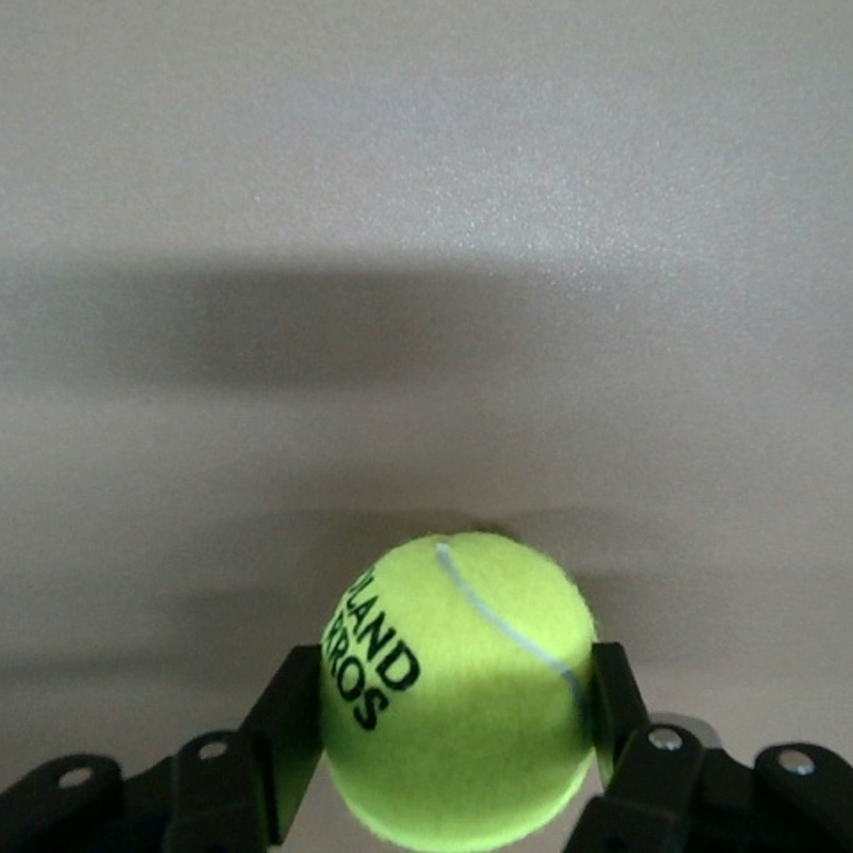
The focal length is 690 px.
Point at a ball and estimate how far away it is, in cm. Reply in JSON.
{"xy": [455, 692], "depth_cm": 13.1}
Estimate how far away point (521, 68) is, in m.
0.160
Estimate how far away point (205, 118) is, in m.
0.157
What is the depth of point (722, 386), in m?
0.180
